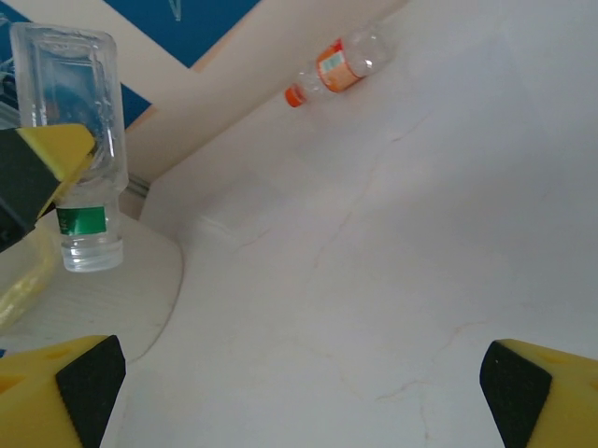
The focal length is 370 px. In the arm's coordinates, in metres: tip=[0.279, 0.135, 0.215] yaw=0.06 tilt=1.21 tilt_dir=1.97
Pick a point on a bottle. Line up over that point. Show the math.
Bottle: pixel (362, 51)
Going straight down, the gripper lands at: (526, 429)
Error right in the picture: about -0.039 m
Error up in the picture: about 0.398 m
Picture right, in the arm's axes = (cos(yaw), sin(yaw)) = (cos(0.06), sin(0.06)) = (0.998, 0.060)
Picture up, in the arm's axes = (-sin(yaw), cos(yaw)) = (-0.060, 0.998)
Move = error right * picture right + error up * picture up = -0.039 * (0.998, 0.060) + 0.398 * (-0.060, 0.998) = (-0.063, 0.395) m
Target = tip + move = (0.279, 0.135) + (-0.063, 0.395) = (0.216, 0.530) m
Length of the move = sqrt((-0.063)^2 + 0.395^2) = 0.400 m
Lined up already (within 0.02 m)? 0.400 >= 0.02, so no
